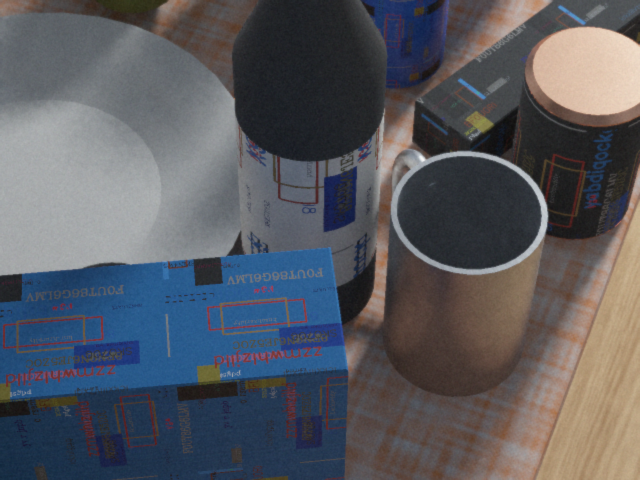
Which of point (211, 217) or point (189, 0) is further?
point (189, 0)

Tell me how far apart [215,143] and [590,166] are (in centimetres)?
22.9

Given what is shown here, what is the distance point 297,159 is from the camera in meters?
0.790

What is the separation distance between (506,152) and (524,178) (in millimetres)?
163

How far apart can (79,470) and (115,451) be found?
2.1 centimetres

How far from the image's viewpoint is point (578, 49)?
89.3cm

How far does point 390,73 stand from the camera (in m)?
1.005

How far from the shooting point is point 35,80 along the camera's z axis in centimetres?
101.5

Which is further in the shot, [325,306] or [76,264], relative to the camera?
[76,264]

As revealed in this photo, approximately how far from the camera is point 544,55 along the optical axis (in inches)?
35.05

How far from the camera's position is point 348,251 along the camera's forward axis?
2.820ft

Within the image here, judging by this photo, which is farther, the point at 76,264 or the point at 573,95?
the point at 76,264

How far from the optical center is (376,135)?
0.806m

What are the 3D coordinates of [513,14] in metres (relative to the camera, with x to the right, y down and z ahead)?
(0.128, -0.149, 1.065)

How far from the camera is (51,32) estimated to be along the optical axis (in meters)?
1.024

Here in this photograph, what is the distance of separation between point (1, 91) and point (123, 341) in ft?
1.348

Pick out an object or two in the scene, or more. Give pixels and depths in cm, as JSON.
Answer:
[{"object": "can", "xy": [581, 128], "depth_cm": 86.8}]

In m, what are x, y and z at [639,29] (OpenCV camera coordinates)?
(0.204, -0.134, 1.025)
